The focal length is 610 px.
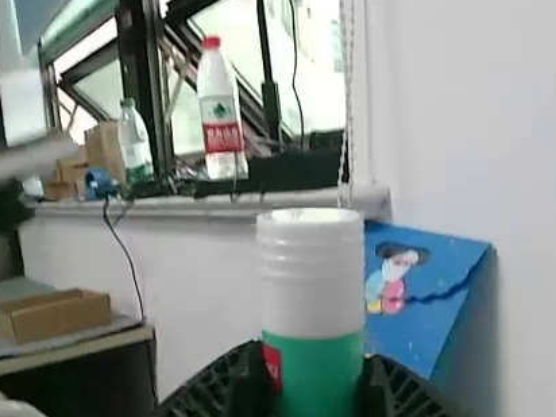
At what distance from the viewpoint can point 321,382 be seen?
12.0 cm

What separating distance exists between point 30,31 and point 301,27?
1427 mm

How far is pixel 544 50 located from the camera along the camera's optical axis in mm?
488

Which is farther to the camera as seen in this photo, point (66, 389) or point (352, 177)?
point (66, 389)

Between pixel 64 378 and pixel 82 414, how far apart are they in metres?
0.100

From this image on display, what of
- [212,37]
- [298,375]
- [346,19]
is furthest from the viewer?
[212,37]

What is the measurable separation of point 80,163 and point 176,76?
13.57 inches

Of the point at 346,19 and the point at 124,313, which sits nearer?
the point at 346,19

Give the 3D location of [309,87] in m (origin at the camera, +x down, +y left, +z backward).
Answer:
(-0.203, -0.054, -1.036)

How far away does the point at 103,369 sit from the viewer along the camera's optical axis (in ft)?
4.351

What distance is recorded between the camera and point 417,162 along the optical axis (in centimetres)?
61.4

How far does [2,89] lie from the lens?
2374 millimetres

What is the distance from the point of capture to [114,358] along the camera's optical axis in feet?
4.358

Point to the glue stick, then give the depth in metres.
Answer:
(308, 382), 0.120 metres

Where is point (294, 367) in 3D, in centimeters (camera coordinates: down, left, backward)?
(3.2, -0.3, -12.0)

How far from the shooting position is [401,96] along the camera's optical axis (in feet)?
2.062

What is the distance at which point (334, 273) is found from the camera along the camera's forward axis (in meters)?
0.118

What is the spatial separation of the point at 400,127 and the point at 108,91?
5.153ft
